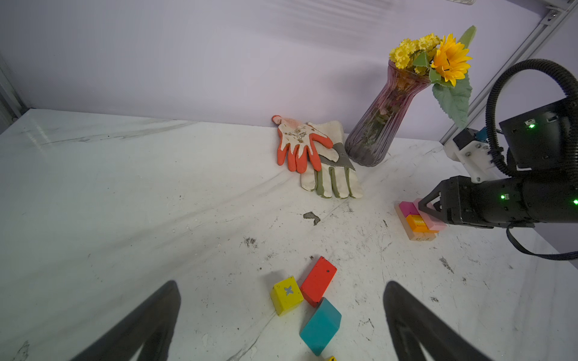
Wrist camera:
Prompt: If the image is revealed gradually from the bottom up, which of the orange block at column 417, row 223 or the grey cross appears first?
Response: The grey cross

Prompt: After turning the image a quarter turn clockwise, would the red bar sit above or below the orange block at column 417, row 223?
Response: Above

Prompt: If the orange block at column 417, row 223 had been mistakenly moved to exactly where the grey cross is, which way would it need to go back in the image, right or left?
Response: Right

